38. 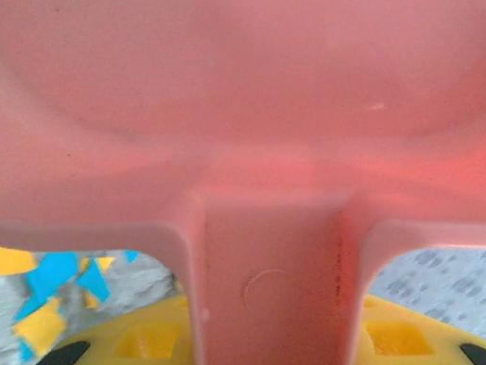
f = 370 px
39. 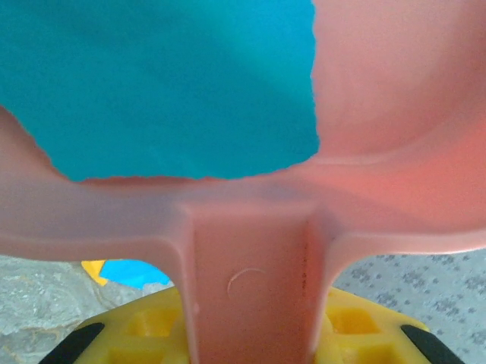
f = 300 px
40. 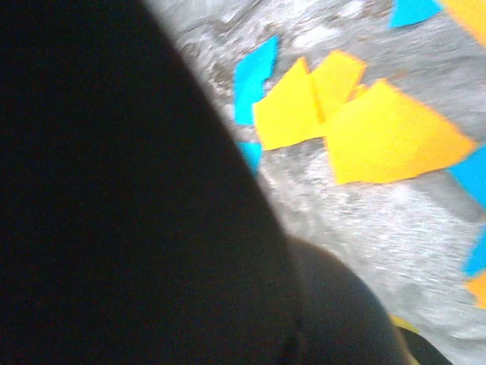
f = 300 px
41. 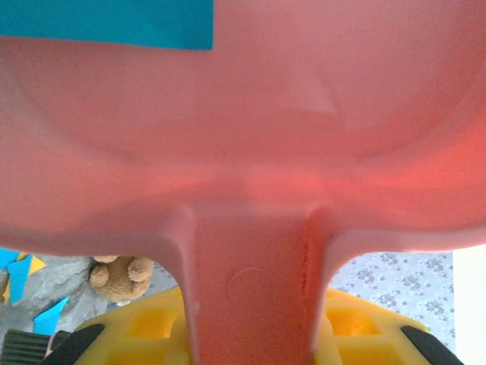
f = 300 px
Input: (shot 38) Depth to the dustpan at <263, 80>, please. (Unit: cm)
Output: Approximately 7.8 cm
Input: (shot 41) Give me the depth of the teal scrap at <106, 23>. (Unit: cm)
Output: Approximately 6.8 cm
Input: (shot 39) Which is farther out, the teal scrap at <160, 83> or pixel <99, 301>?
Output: Pixel <99, 301>
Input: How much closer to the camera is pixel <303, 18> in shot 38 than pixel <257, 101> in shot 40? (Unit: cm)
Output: 18.0 cm
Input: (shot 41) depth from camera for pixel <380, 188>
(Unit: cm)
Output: Approximately 6.8 cm
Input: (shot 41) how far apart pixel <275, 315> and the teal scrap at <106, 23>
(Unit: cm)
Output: Approximately 7.5 cm
